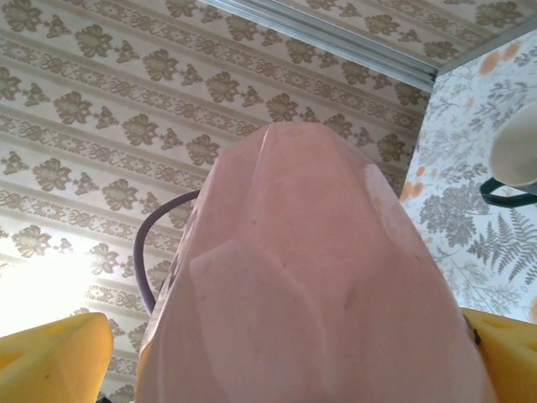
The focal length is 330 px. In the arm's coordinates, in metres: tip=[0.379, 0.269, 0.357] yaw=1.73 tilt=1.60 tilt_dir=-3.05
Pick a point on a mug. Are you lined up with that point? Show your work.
Mug: at (513, 154)
Going straight down, the gripper lands: right of the picture
Offset right in the picture: about 0.078 m, ignoring height (the point only appears left of the landing spot because of the viewpoint)
Offset up in the picture: about 0.235 m
Picture right, in the arm's axes = (cos(yaw), sin(yaw)) = (cos(1.73), sin(1.73)) = (-0.159, 0.987)
Picture up, in the arm's axes = (-sin(yaw), cos(yaw)) = (-0.987, -0.159)
Move = offset right * picture right + offset up * picture up = 0.078 * (-0.159, 0.987) + 0.235 * (-0.987, -0.159) = (-0.244, 0.040) m
New position = tip + move = (0.379, 0.269) + (-0.244, 0.040) = (0.135, 0.309) m
Length of the move = sqrt((-0.244)^2 + 0.040^2) = 0.247 m
Lined up (within 0.02 m)? 0.247 >= 0.02, so no
